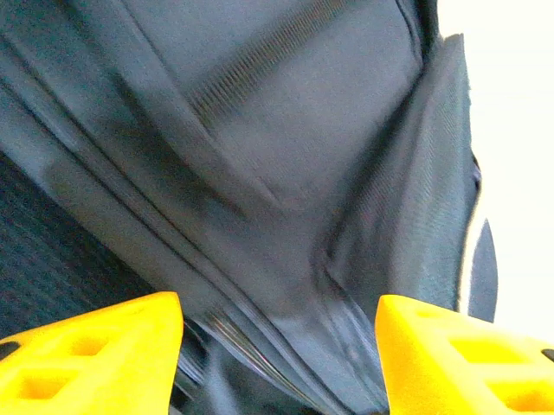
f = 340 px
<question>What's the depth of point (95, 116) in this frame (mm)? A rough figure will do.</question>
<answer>79</answer>
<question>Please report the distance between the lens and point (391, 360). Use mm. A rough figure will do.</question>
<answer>83</answer>
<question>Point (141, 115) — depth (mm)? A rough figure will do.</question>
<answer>83</answer>
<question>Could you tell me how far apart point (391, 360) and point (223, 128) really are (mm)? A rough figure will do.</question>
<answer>74</answer>
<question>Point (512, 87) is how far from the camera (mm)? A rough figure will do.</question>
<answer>615</answer>
